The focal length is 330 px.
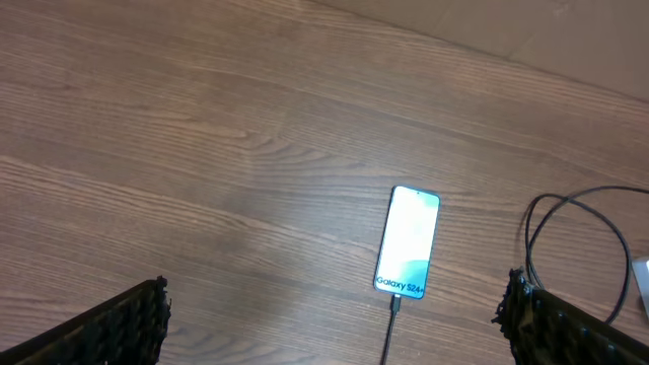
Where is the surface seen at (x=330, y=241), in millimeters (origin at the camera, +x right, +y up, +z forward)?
(6, -86, 482)

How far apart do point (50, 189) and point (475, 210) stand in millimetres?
620

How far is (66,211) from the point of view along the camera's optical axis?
0.444m

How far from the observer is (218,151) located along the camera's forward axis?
1.595ft

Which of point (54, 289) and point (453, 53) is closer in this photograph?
point (54, 289)

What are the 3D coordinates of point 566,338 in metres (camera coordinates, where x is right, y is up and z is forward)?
(0.051, -0.033, 0.070)

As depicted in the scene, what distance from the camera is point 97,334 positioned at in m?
0.066

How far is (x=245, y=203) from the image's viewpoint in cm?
47.7

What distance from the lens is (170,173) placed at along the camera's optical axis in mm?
471

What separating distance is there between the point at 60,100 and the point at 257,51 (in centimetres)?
29.4

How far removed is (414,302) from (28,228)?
0.539 meters

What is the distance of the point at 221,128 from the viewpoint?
0.494 meters

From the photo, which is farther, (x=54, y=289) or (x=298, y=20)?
(x=298, y=20)

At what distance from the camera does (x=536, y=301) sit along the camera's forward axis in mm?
80

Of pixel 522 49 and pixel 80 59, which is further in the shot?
pixel 522 49

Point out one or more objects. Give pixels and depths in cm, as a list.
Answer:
- phone (408,257): 48.5 cm

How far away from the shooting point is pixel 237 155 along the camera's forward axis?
48.9 cm

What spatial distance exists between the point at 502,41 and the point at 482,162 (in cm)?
21.0
